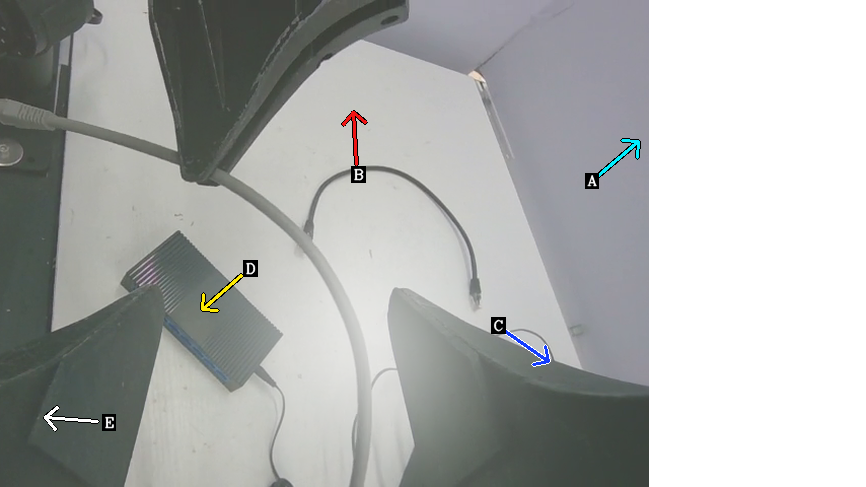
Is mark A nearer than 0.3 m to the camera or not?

Nope.

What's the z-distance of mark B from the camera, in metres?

0.648 m.

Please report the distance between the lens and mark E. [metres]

0.071 m.

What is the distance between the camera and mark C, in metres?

0.089 m.

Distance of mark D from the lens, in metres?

0.380 m.

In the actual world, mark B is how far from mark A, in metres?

0.415 m.

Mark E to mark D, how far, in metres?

0.317 m.

